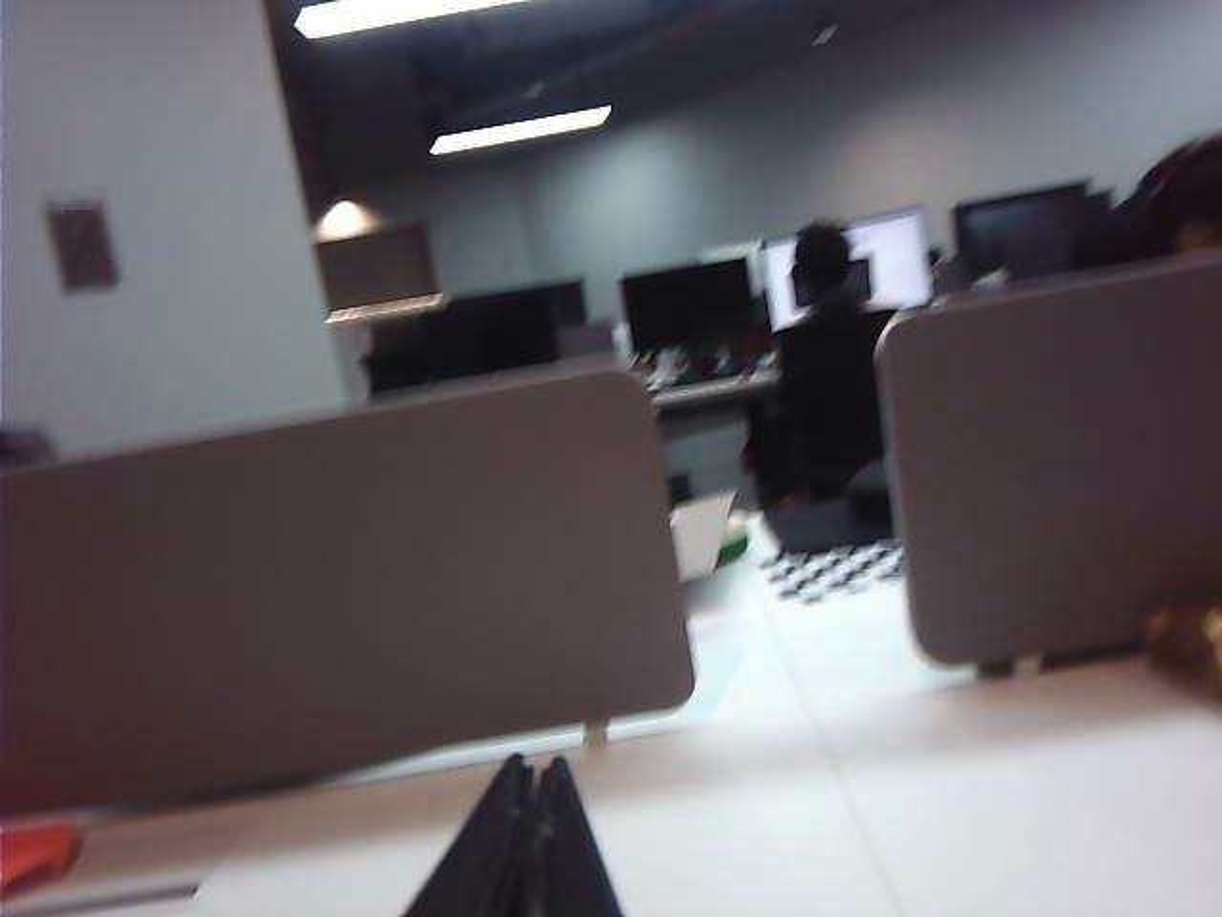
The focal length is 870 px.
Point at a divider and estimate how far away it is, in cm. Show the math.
Position in the image: (344, 572)
Edges: (291, 424), (357, 769)
Apparent size = √((357 − 291)² + (769 − 424)²) = 351 px
Actual size ≈ 32.8 cm
Distance = focal length × actual size ÷ apparent size = 870 × 32.8 ÷ 351 = 81.3 cm
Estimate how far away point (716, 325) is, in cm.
429.7
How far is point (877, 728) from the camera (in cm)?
76.3
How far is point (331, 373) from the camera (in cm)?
254.0
